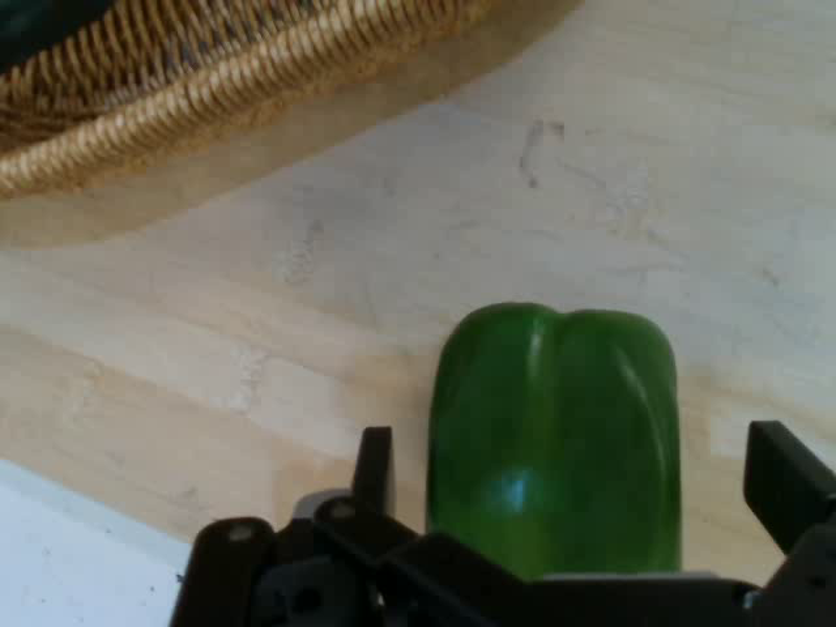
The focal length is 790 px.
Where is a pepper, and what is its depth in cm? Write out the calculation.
Location: (553, 477)
Endpoints: (430, 441), (678, 441)
Size in pixels = 678 - 430 = 248 px
Actual size: about 5.7 cm
Distance = focal length * actual size / size in pixels = 790 * 5.7 / 248 = 18.2 cm
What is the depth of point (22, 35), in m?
0.22
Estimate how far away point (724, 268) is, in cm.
23.5
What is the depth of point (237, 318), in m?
0.26
